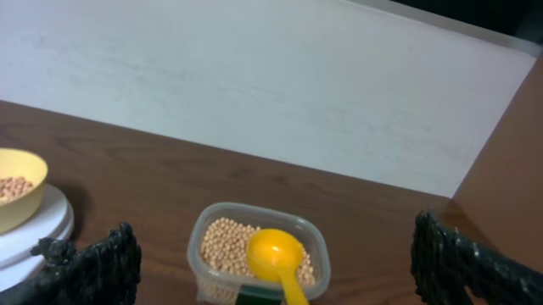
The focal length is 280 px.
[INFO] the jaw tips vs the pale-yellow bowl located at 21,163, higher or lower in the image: lower
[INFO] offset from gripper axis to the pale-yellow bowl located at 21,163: left by 30 centimetres; down by 8 centimetres
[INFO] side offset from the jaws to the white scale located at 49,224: left by 25 centimetres
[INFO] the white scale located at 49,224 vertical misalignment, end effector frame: down by 13 centimetres
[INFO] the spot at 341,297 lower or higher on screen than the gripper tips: lower
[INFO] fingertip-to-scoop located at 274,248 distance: 24 centimetres
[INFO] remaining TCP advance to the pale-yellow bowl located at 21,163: 22 centimetres
